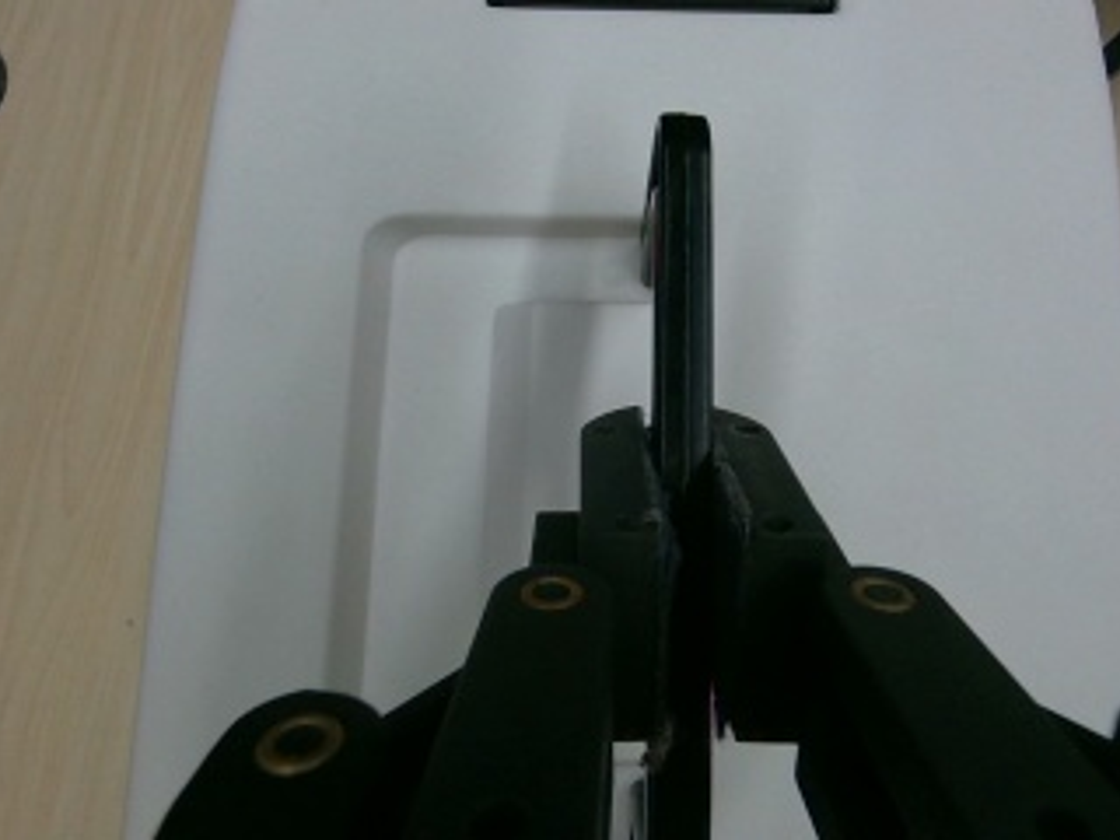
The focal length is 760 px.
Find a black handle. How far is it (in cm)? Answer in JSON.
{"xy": [677, 264], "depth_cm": 9.3}
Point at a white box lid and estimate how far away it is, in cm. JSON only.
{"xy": [841, 264], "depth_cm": 13.3}
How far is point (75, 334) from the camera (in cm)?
29.3
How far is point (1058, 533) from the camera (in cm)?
11.8
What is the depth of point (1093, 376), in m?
0.125
